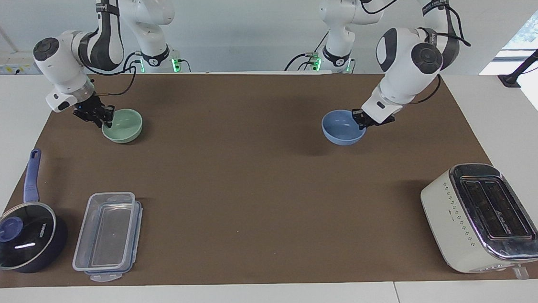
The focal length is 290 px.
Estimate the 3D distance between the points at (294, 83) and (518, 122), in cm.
87.8
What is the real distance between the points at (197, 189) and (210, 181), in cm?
5.2
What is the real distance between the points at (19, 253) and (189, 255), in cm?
46.1
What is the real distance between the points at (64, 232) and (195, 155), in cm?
43.7
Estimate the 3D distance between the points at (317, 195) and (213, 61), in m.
1.332
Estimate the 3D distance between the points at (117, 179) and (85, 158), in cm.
15.1
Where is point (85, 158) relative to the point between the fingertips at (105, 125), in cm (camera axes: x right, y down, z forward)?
-4.8, 11.1, -4.2
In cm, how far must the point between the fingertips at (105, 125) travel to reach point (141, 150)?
15.8
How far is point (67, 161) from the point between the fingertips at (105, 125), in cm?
16.9
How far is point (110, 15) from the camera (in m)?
0.792
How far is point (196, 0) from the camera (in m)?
1.624
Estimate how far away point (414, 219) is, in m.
0.896
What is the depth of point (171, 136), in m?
1.058
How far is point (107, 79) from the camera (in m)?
1.210
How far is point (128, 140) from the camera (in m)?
1.008
